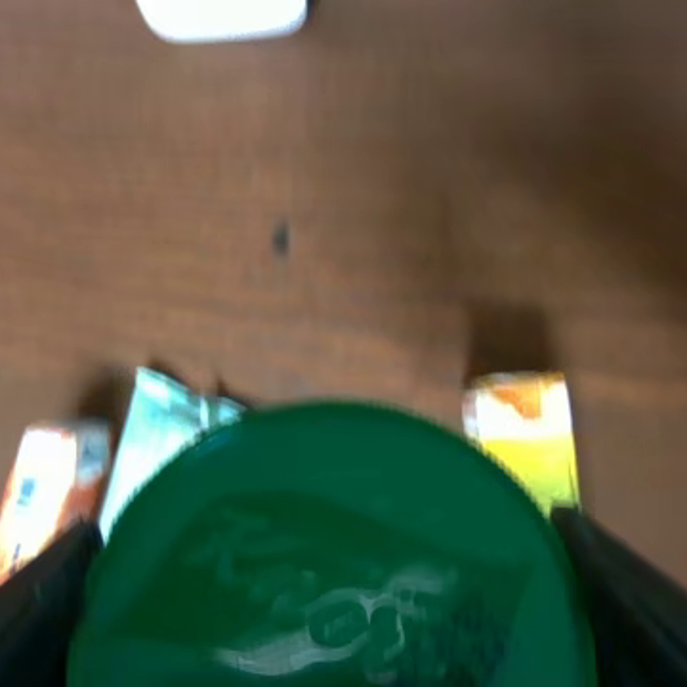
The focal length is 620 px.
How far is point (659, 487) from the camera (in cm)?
30.1
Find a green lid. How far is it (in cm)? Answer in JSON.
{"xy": [331, 554], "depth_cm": 7.8}
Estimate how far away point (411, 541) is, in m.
0.079
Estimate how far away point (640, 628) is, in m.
0.066
